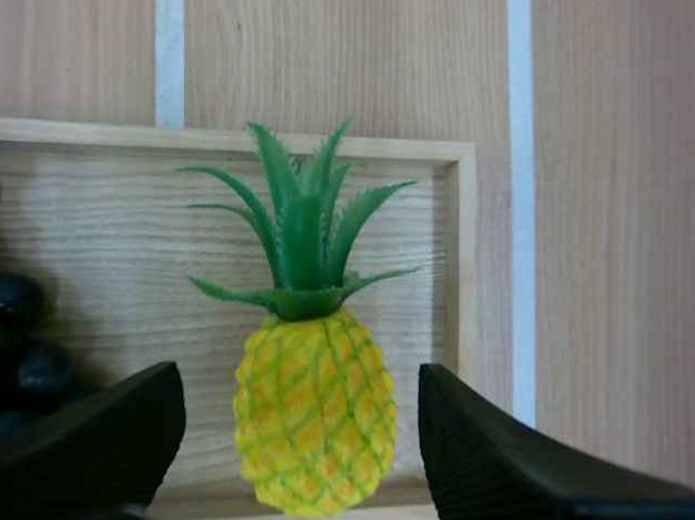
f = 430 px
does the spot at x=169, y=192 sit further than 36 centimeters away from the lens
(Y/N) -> N.
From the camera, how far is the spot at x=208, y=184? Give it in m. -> 0.180 meters.
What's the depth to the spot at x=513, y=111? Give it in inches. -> 8.2 inches.
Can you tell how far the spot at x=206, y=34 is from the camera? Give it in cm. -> 18.9 centimeters.
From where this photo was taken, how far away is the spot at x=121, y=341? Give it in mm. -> 175 millimeters.
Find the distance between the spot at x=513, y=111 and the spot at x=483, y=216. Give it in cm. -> 5.4 centimeters.
